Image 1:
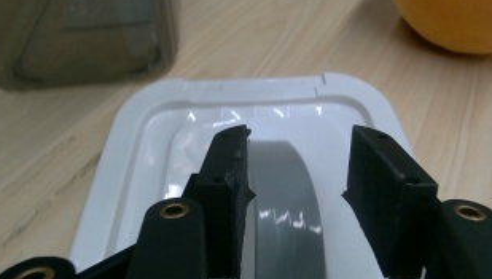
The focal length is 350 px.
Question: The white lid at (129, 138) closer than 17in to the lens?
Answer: Yes

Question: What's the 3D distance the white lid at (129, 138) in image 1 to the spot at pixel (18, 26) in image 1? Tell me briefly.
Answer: Somewhere around 3.5in.

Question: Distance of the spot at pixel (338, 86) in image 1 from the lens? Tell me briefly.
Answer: 8.6in.

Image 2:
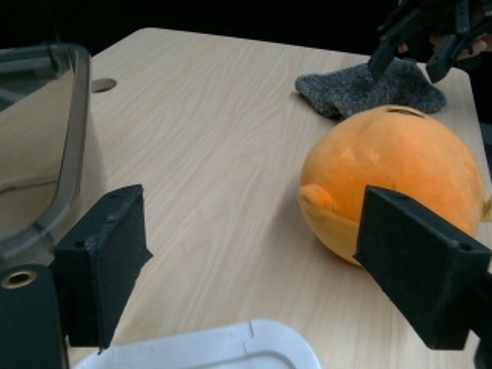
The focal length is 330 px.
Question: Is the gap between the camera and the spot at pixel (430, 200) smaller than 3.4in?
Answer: No

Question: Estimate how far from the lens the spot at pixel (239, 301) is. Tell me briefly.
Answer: Somewhere near 9.9in.

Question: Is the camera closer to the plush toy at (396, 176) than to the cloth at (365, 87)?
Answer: Yes

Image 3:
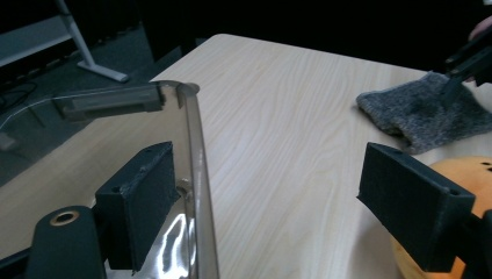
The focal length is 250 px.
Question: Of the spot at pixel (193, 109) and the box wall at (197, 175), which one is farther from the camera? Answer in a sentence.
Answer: The spot at pixel (193, 109) is further.

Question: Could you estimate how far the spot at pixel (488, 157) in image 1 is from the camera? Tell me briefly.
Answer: Looks like 7.7in.

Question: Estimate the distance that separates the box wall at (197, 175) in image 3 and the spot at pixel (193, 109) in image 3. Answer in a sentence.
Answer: The distance is about 2.7in.

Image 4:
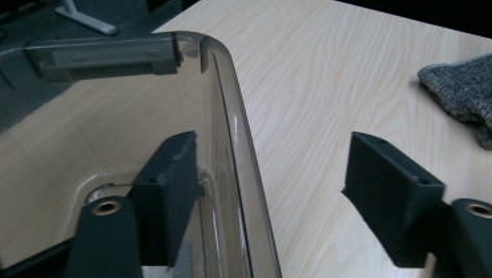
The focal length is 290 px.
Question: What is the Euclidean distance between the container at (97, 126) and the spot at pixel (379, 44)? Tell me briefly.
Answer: About 15.4in, straight-line.

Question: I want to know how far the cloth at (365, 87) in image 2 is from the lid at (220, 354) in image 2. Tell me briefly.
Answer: roughly 13.7in

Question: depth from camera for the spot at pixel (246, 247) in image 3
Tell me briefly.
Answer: 10.1in or so.

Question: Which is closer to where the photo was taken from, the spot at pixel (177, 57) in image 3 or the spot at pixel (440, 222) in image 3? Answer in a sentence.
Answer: The spot at pixel (440, 222) in image 3 sits closer.

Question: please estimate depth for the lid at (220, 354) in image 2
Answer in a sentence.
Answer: It's roughly 8.4in from the lens.

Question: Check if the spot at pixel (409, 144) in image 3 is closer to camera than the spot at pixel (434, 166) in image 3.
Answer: No

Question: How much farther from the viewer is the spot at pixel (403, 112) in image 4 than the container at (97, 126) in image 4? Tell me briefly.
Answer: by 3.6in

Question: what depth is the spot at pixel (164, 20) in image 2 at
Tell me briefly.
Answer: 50.9in, roughly.

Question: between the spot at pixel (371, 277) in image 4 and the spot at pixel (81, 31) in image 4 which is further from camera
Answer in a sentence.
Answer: That's the spot at pixel (81, 31) in image 4.

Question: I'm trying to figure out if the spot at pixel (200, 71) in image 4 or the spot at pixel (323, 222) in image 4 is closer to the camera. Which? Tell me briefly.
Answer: The spot at pixel (200, 71) in image 4, it seems.

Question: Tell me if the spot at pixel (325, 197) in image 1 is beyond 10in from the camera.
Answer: No

